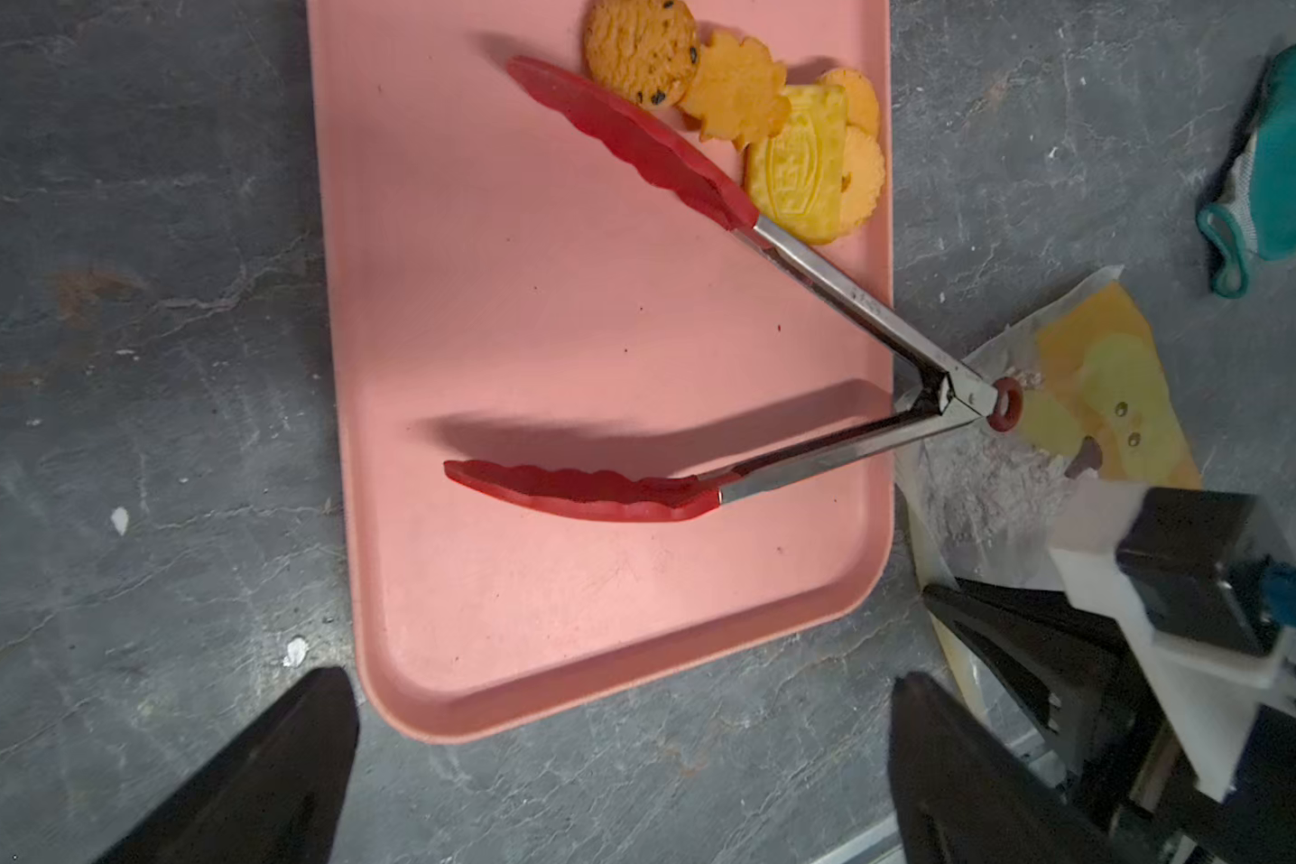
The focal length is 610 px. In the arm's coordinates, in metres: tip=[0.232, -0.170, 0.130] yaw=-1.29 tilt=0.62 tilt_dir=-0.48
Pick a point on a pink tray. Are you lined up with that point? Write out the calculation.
Pink tray: pixel (490, 588)
Where the gripper would land if lowered vertically: (458, 516)
Gap right in the image ~ 0.011 m
Gap up in the image ~ -0.024 m
Image right, in the arm's axes = (cos(yaw), sin(yaw)) = (cos(-1.29), sin(-1.29)) = (0.277, -0.961)
Image up, in the arm's axes = (-sin(yaw), cos(yaw)) = (0.961, 0.277)
Move = gap right * image right + gap up * image up = 0.011 * (0.277, -0.961) + (-0.024) * (0.961, 0.277) = (-0.020, -0.017) m
Target = tip + move = (0.232, -0.170) + (-0.020, -0.017) = (0.212, -0.187) m
Distance to move = sqrt((-0.020)**2 + (-0.017)**2) = 0.026 m
Lined up (within 0.02 m)? 0.026 >= 0.02, so no
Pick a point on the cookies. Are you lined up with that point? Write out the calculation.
Cookies: pixel (643, 41)
Where the gripper would land if lowered vertically: (458, 516)
Gap right in the image ~ 0.059 m
Gap up in the image ~ 0.148 m
Image right, in the arm's axes = (cos(yaw), sin(yaw)) = (cos(-1.29), sin(-1.29)) = (0.277, -0.961)
Image up, in the arm's axes = (-sin(yaw), cos(yaw)) = (0.961, 0.277)
Move = gap right * image right + gap up * image up = 0.059 * (0.277, -0.961) + 0.148 * (0.961, 0.277) = (0.159, -0.016) m
Target = tip + move = (0.232, -0.170) + (0.159, -0.016) = (0.391, -0.186) m
Distance to move = sqrt(0.159**2 + (-0.016)**2) = 0.160 m
Lined up (within 0.02 m)? 0.160 >= 0.02, so no
